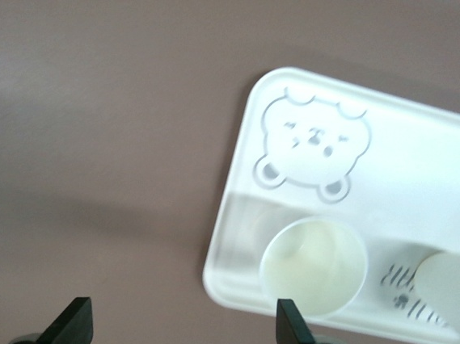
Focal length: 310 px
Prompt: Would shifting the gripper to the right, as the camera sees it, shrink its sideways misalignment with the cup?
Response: yes

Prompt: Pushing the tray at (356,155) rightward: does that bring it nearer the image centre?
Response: no

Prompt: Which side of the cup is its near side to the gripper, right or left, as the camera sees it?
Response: left

